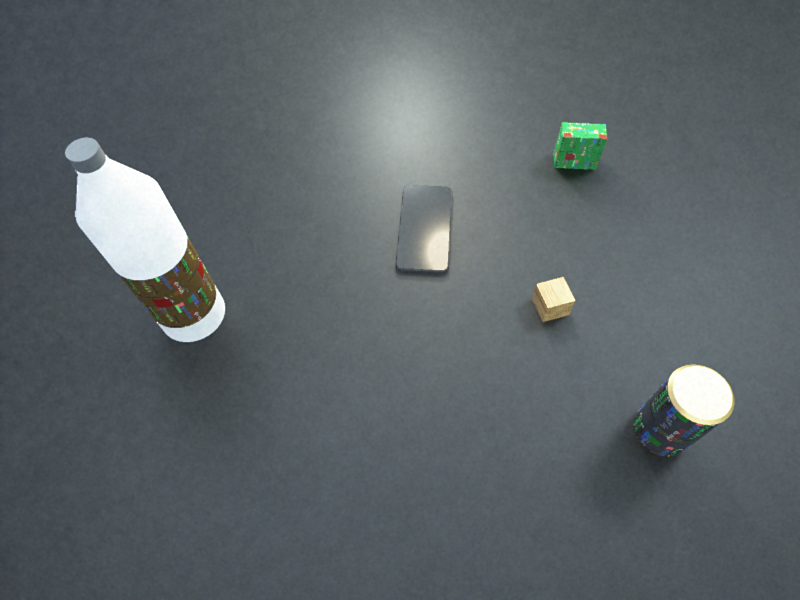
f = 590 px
Has the phone @ x=424, y=229 got more than 0.6 m of space between it and the camera? True or false?
true
Depth to the block @ x=553, y=299, please. Use m.
0.767 m
Checking: how far is the box @ x=580, y=145 from my camera right now? Use m.
0.884 m
Depth of the bottle @ x=144, y=243 from the viewer? Use m.
0.615 m
